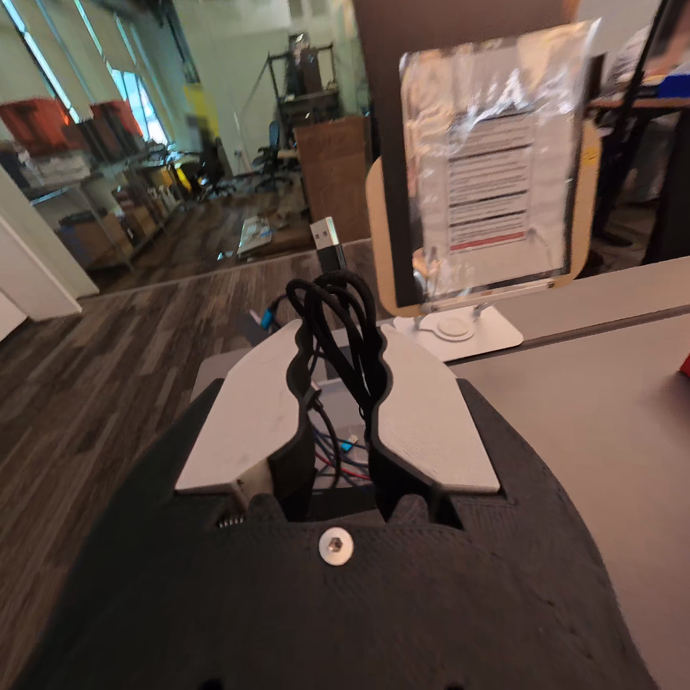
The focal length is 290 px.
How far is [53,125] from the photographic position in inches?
104.90

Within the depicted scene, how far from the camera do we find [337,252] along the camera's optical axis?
15.4cm

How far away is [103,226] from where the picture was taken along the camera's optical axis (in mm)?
2698

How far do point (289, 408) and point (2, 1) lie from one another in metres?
5.946

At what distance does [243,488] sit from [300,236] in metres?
2.965

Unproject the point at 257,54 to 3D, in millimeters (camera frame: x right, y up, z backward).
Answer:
(-1474, 4907, -4895)

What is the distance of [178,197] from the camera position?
15.603ft

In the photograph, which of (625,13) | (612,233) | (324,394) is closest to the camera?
(324,394)

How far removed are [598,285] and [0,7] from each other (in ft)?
19.398

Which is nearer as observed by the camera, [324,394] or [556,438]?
[556,438]

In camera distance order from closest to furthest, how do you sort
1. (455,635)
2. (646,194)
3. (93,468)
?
1. (455,635)
2. (93,468)
3. (646,194)

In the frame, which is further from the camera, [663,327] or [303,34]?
[303,34]

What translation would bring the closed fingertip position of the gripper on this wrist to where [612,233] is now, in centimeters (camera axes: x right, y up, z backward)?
(199.1, 81.8, -201.0)

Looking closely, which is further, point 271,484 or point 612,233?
point 612,233

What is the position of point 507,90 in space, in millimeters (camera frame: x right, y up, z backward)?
(208, 325, -370)

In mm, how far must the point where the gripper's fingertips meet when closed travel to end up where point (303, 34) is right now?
6949

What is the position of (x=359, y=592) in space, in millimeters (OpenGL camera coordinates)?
(2, -38, -45)

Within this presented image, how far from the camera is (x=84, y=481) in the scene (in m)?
1.288

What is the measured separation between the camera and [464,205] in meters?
0.417

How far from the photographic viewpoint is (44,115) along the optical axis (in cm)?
260.6

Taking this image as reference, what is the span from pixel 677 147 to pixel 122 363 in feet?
8.706

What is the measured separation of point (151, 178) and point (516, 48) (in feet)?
17.870

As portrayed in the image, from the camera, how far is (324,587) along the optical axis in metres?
0.045

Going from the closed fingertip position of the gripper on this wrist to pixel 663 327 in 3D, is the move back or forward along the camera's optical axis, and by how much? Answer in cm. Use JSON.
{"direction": "forward", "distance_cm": 40.1}

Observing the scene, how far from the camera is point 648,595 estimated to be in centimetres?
28.6

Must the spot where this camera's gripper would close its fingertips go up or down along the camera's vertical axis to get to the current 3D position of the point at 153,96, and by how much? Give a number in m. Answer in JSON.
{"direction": "up", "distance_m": 4.156}

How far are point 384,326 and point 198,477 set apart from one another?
0.277 ft
